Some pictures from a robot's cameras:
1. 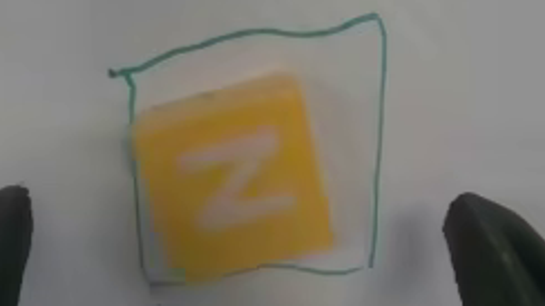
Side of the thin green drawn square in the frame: left.
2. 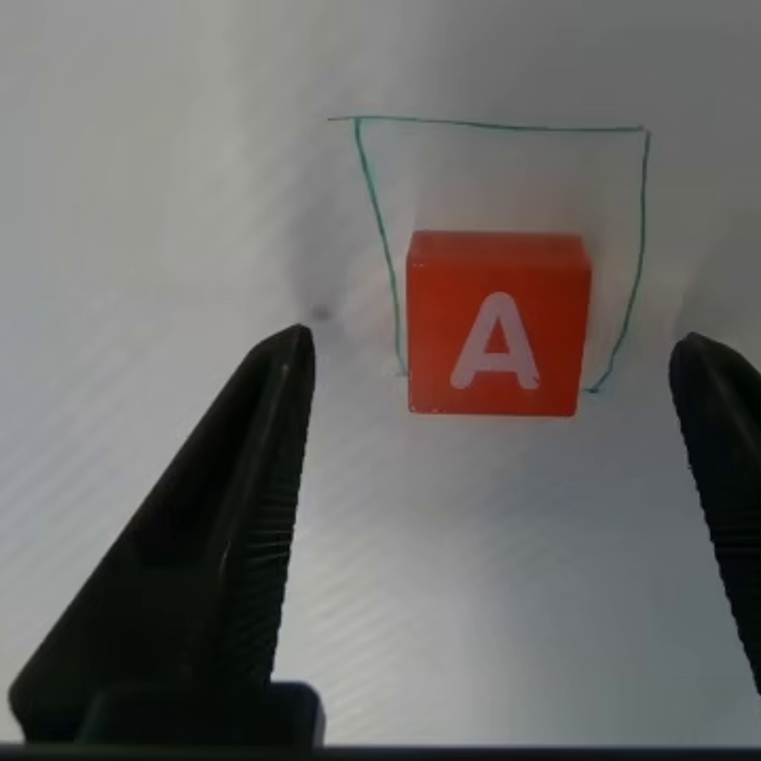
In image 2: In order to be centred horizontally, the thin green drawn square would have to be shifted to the left.
